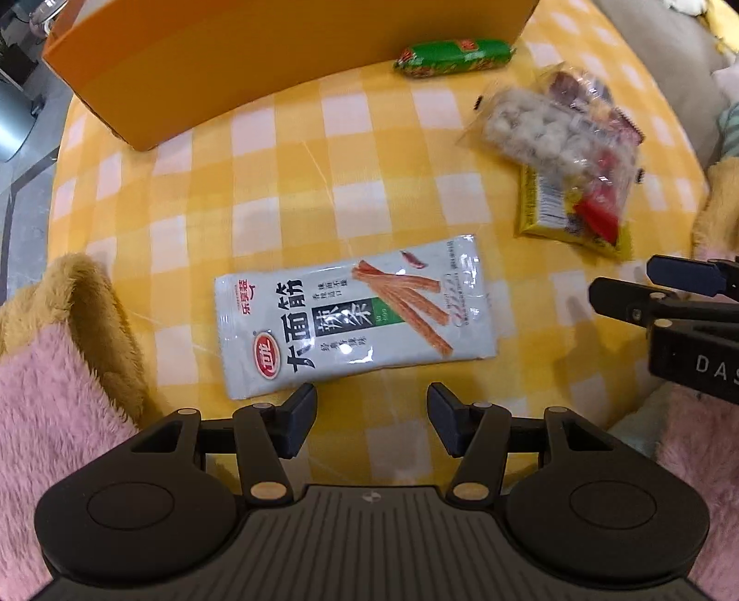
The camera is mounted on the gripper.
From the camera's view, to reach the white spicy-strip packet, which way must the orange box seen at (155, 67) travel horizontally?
right

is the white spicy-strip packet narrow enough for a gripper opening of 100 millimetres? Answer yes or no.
yes

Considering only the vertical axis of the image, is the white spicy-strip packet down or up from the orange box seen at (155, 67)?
down

